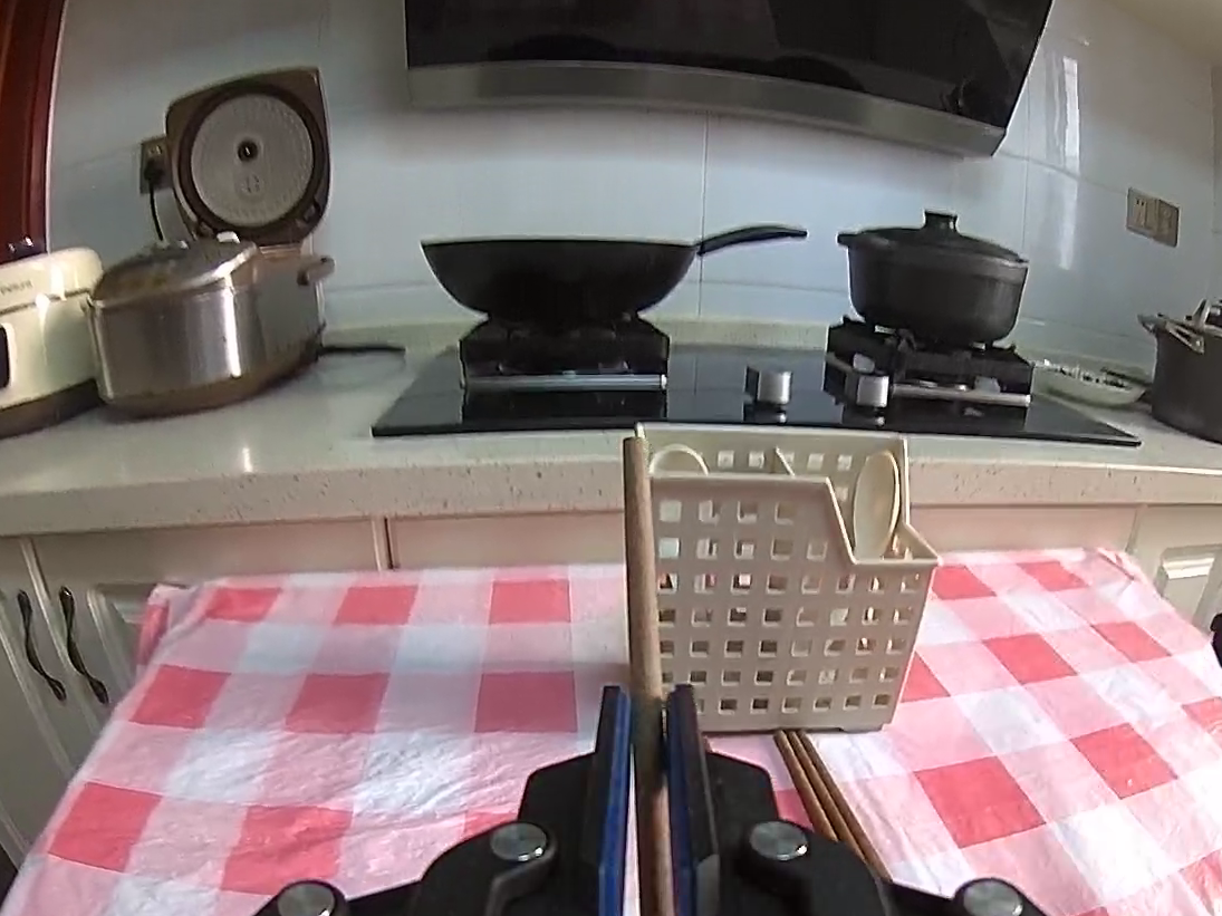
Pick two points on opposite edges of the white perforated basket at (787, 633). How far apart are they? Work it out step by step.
Actual size ~ 16.2 cm
Edge pixels: (781, 433), (786, 731)
Apparent size = sqrt((786 - 781)**2 + (731 - 433)**2) = 298 px
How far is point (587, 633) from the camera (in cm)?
45.6
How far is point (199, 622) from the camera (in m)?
0.43
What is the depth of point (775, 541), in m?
0.31
